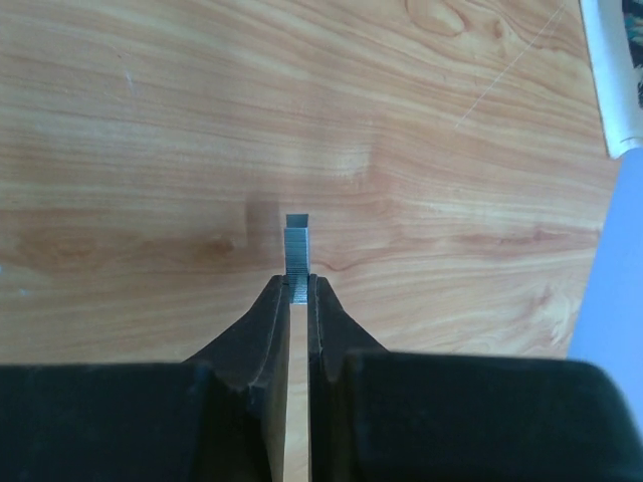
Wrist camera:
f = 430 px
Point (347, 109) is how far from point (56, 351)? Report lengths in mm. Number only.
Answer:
129
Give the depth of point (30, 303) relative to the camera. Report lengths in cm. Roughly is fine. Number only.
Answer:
11
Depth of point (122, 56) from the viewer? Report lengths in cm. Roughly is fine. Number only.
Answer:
11
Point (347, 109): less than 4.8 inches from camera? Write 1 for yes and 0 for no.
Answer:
0
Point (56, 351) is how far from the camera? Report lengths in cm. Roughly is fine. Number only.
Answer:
12
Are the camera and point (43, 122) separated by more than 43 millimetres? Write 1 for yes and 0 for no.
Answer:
1
